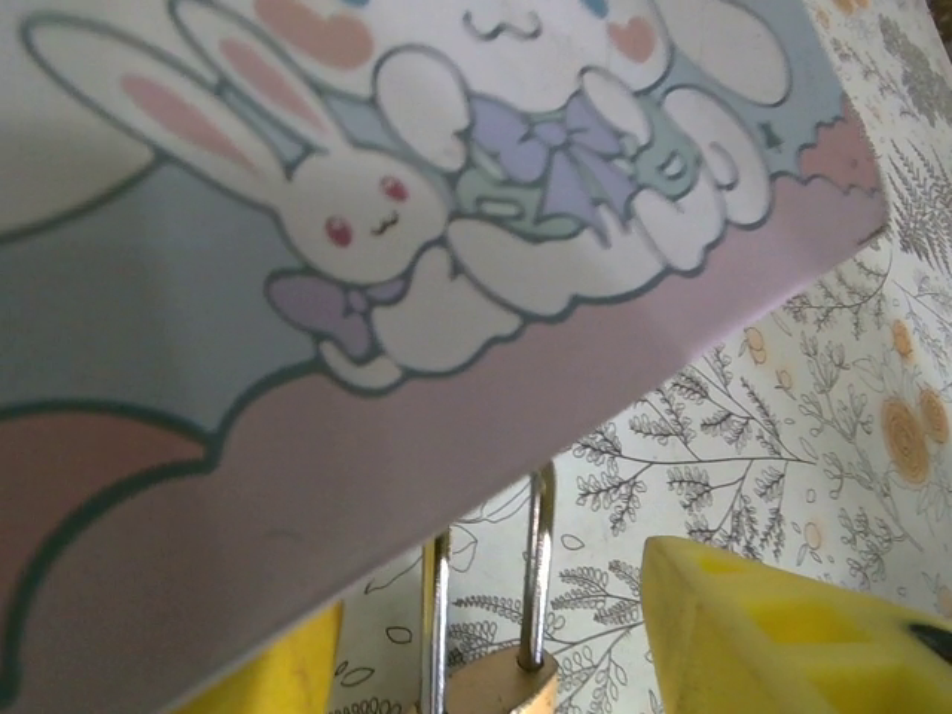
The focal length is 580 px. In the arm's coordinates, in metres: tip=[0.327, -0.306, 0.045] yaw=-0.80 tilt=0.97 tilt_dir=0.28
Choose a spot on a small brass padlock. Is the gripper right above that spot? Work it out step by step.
Small brass padlock: at (510, 680)
Going straight down, the gripper lands at: (413, 572)
Gap right in the picture ≈ 0.014 m
Gap up in the picture ≈ -0.019 m
Picture right, in the arm's axes = (cos(yaw), sin(yaw)) = (cos(-0.80), sin(-0.80)) = (0.697, -0.717)
Picture up, in the arm's axes = (-sin(yaw), cos(yaw)) = (0.717, 0.697)
Move = gap right * picture right + gap up * picture up = 0.014 * (0.697, -0.717) + (-0.019) * (0.717, 0.697) = (-0.004, -0.023) m
New position = tip + move = (0.327, -0.306) + (-0.004, -0.023) = (0.323, -0.329) m
Distance to move = sqrt((-0.004)^2 + (-0.023)^2) = 0.023 m
Lined up (within 0.02 m)? 0.023 >= 0.02, so no
